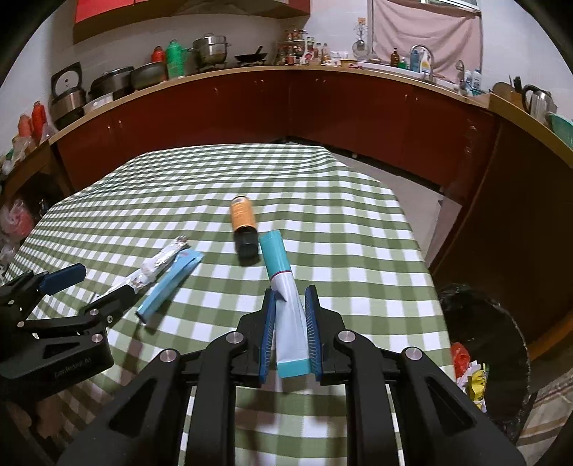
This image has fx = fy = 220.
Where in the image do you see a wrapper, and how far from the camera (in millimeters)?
column 157, row 267, 168 millimetres
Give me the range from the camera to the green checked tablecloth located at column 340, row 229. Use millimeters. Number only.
207
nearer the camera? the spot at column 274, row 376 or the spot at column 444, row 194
spot at column 274, row 376
